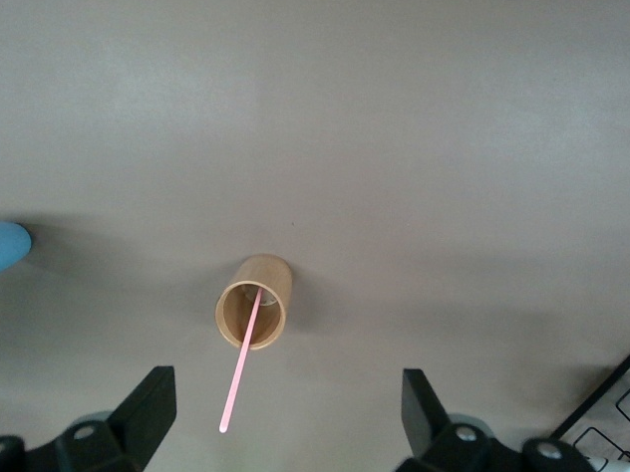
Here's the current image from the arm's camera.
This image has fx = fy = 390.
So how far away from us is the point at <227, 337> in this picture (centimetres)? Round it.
Roughly 44 cm.
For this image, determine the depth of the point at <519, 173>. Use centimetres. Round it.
The camera is 52 cm from the point at <519, 173>.
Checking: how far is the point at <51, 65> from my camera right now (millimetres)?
Close to 506 mm.
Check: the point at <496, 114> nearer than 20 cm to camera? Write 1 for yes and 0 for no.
0
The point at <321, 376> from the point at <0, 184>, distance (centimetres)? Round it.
~54 cm
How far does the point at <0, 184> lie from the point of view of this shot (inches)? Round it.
21 in, roughly.
